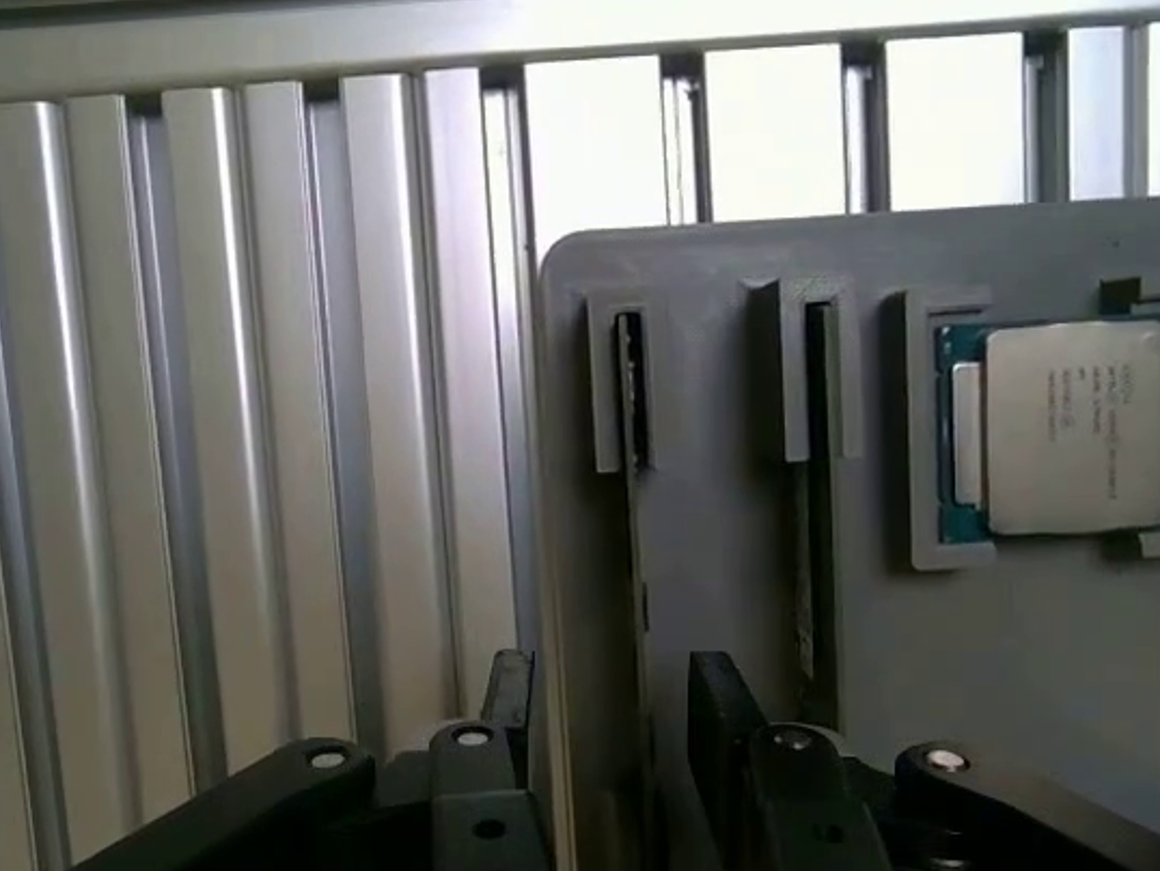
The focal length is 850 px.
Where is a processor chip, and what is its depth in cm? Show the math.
Position in the image: (1079, 391)
Opposite edges: (1078, 324), (1078, 533)
Size in pixels = 533 - 324 = 209 px
Real size ≈ 4.2 cm
Depth = focal length · real size / size in pixels = 850 · 4.2 / 209 = 17.1 cm
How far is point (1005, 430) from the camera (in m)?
0.17
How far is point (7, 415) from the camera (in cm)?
19.7
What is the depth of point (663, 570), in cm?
18.8
